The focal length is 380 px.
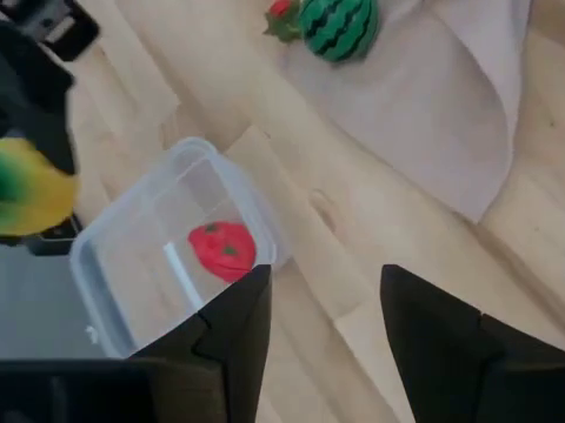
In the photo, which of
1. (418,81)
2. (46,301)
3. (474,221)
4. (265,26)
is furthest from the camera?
(46,301)

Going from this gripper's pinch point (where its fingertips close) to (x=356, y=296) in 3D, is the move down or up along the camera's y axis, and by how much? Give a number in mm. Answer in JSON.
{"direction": "down", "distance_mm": 51}

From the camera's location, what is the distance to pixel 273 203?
13.76 inches

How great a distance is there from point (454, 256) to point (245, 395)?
24.8 cm

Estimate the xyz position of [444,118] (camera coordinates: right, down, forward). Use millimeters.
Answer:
(123, -71, 286)

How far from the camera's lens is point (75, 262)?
0.33 metres

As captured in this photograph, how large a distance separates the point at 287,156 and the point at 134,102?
0.20 m

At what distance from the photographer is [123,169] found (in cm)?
43.5

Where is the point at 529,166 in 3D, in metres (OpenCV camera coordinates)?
(0.176, -0.032, 0.264)

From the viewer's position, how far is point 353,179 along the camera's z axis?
1.046ft

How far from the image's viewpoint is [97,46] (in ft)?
1.54

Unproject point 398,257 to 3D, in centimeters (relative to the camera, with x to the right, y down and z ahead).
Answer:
(9.2, 3.7, 29.9)

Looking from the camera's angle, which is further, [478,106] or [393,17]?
[393,17]

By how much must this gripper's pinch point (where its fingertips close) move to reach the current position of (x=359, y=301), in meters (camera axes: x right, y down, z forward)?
(0.049, 0.054, 0.201)

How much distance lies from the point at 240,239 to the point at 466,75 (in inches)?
8.61

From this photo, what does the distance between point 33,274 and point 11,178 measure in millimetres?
1852

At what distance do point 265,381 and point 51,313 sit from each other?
1.67 meters

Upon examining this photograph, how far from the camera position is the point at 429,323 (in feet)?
0.25

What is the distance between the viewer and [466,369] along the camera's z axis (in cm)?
6.3

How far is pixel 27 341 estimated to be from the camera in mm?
1722

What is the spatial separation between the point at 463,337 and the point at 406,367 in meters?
0.03

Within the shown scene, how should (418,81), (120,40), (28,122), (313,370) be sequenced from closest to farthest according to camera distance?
(28,122)
(418,81)
(313,370)
(120,40)

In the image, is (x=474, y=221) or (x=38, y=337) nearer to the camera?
(x=474, y=221)

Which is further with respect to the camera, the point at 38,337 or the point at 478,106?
the point at 38,337

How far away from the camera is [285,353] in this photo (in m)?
0.34

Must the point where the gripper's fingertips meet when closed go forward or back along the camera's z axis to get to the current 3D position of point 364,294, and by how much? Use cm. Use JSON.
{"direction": "forward", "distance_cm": 20.0}

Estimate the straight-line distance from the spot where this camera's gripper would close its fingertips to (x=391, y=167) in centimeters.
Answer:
21.7
